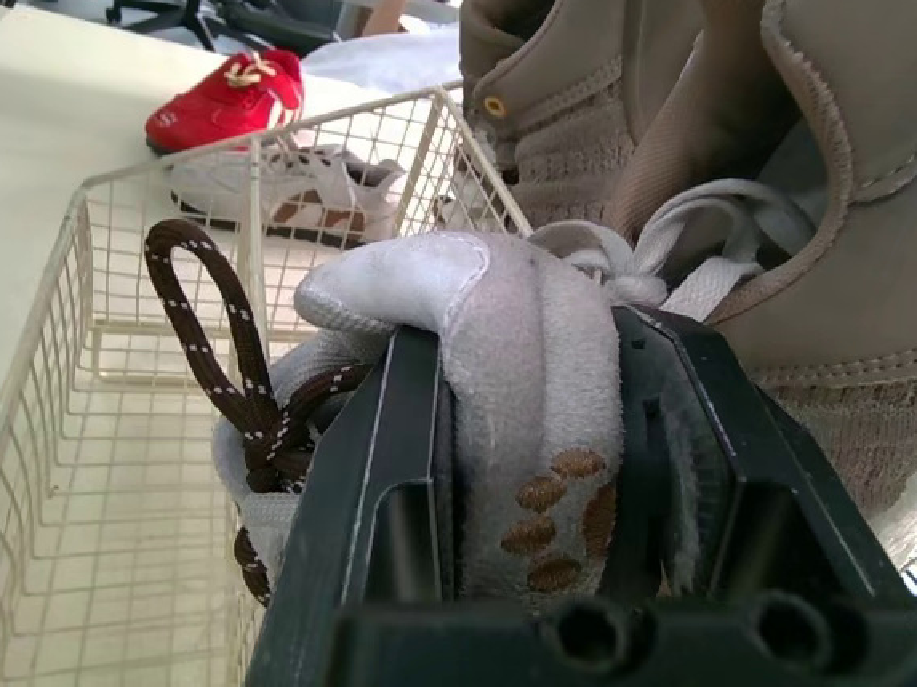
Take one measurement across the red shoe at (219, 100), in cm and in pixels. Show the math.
Actual span ≈ 13.5 cm
Endpoints: (149, 118), (302, 79)
Span in the image = √((302 − 149)² + (118 − 79)²) = 158 px
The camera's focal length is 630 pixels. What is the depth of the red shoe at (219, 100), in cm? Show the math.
Distance = focal length × actual span / span in the image = 630 × 13.5 / 158 = 53.8 cm
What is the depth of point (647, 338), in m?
0.076
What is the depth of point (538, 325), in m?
0.072
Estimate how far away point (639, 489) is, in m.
0.069
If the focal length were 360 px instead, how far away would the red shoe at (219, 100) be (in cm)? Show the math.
Distance = focal length × actual span / span in the image = 360 × 13.5 / 158 = 30.8 cm
